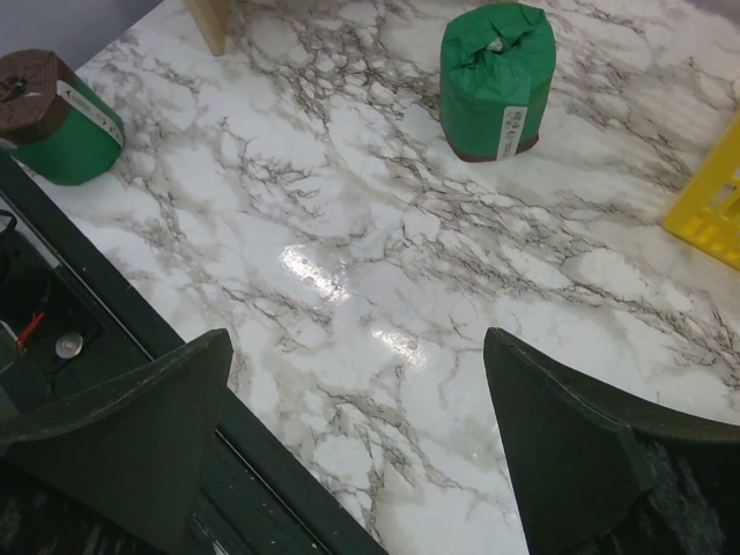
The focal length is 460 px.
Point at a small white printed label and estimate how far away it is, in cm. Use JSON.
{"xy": [65, 89], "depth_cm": 48.1}
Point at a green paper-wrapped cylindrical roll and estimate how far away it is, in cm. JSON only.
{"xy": [58, 127], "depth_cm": 48.1}
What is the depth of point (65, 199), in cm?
55.6
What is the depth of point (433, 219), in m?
0.488
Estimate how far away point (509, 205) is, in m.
0.484
